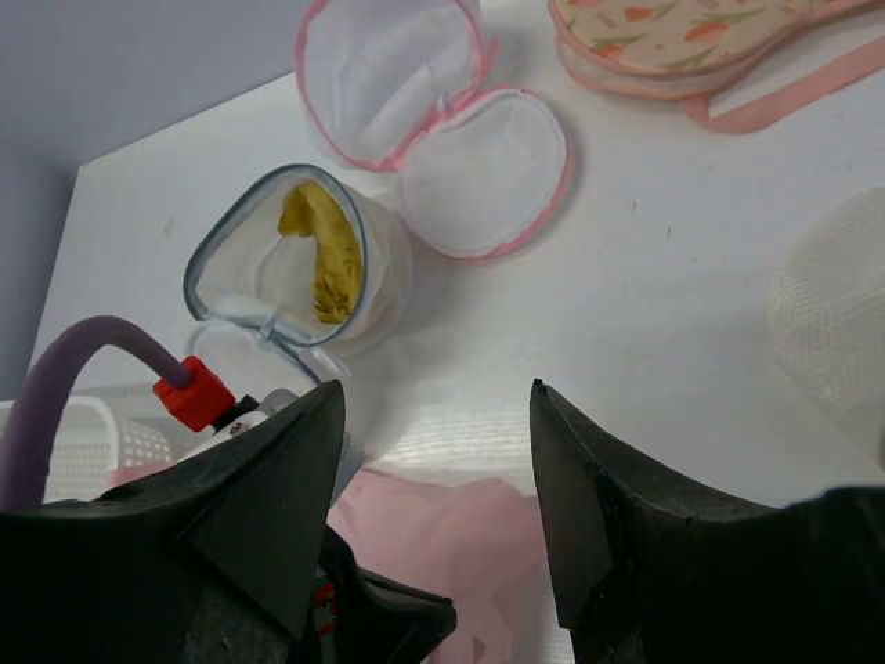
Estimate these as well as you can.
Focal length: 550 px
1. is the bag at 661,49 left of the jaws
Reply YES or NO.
NO
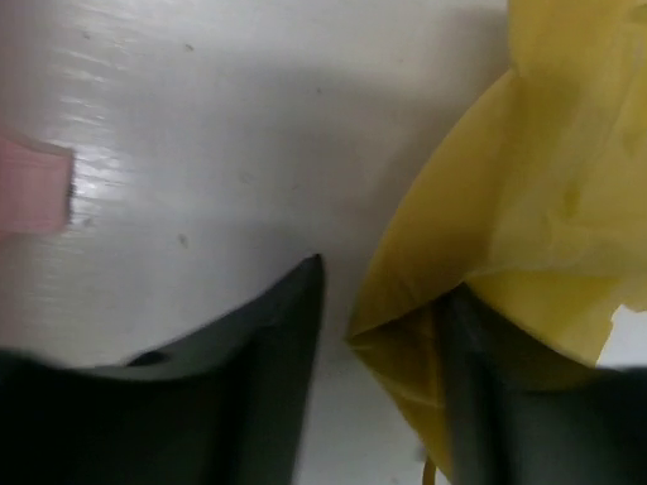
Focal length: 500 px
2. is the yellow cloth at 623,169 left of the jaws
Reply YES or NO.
NO
